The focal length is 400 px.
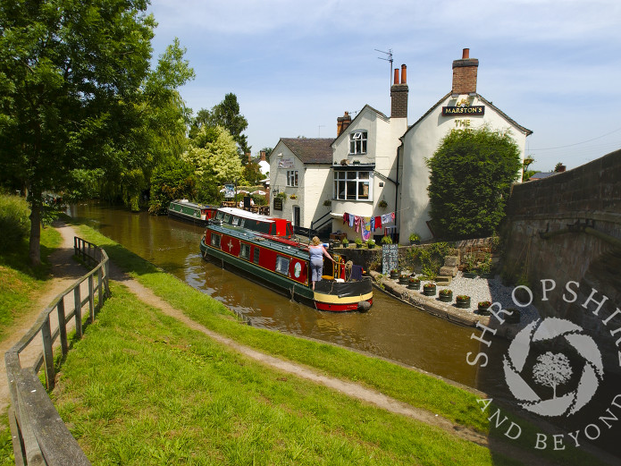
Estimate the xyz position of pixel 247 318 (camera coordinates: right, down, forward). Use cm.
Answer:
(-200, 269, 1264)

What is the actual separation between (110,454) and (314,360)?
5.41 m

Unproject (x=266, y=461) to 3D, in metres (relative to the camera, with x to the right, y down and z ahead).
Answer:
(-0.48, 2.50, 4.42)

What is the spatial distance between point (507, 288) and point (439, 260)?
3.26 m

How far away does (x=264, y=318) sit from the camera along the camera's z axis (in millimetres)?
13858

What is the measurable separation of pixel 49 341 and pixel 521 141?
65.2 feet

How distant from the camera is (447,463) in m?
5.56

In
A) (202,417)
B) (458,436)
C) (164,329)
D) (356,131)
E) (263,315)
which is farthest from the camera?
(356,131)

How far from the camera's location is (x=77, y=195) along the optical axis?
1181 cm

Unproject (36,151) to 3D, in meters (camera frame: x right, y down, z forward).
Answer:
(-8.05, -2.38, 11.63)

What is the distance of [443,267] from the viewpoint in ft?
56.6

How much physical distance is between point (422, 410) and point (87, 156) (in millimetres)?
11054

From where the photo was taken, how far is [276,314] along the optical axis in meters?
14.4

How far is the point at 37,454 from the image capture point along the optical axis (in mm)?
2534

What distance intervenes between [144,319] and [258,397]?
4.25m

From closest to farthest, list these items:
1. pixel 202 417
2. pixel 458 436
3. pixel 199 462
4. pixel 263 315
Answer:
pixel 199 462 < pixel 202 417 < pixel 458 436 < pixel 263 315

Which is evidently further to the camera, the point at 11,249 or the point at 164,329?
the point at 11,249

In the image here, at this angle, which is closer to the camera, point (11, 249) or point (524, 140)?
point (11, 249)

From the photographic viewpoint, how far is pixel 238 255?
1924 cm

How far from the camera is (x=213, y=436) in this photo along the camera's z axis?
183 inches

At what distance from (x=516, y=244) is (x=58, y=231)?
2394 centimetres

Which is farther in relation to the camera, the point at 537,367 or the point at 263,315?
the point at 263,315

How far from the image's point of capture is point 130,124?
513 inches
